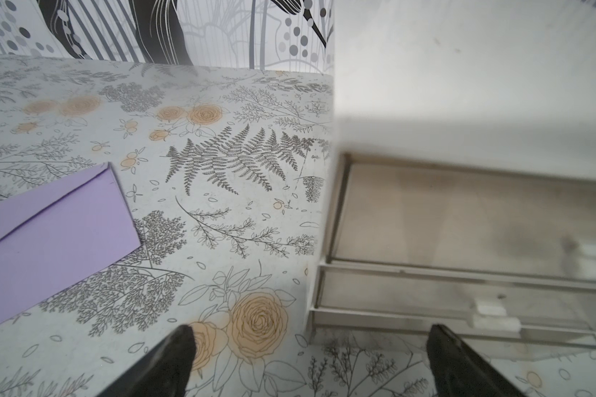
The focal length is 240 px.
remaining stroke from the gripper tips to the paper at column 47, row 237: 0.091 metres
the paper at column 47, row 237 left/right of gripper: Left
